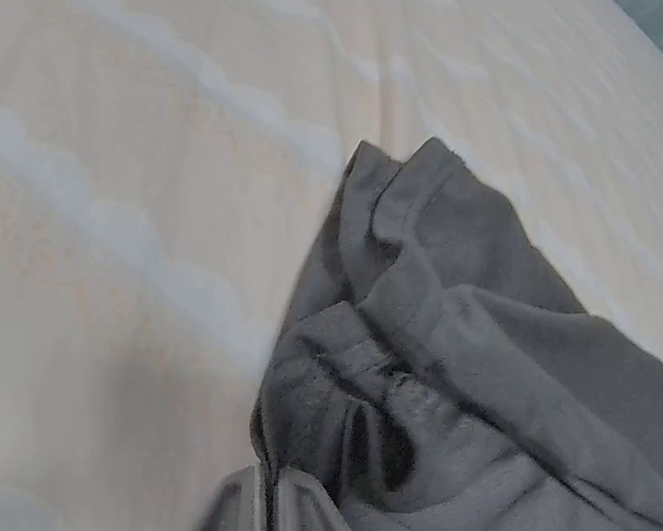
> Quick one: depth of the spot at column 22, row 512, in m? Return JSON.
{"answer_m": 0.072}
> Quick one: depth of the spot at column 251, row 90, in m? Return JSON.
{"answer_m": 0.158}
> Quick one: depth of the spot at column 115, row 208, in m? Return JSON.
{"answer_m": 0.112}
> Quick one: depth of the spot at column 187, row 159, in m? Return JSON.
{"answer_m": 0.131}
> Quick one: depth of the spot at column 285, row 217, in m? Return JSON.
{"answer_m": 0.140}
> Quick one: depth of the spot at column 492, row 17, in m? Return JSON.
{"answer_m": 0.324}
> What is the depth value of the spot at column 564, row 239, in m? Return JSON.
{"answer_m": 0.221}
